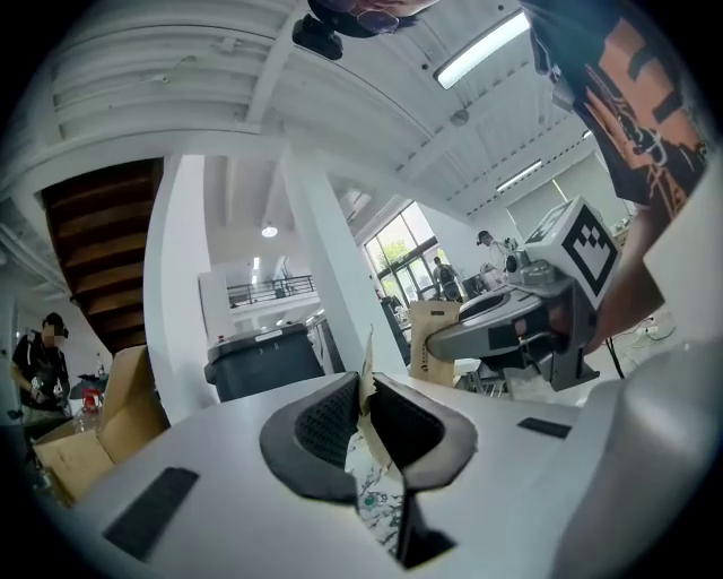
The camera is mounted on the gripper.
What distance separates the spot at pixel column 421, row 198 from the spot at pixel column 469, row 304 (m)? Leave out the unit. 3.05
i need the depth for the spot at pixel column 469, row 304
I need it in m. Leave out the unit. 0.18
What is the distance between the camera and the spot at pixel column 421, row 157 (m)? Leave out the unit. 1.85
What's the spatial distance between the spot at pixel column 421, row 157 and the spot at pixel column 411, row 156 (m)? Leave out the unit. 0.14
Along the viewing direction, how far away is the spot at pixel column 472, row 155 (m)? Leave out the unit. 2.09
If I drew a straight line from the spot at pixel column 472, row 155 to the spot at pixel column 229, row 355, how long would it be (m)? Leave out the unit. 3.78
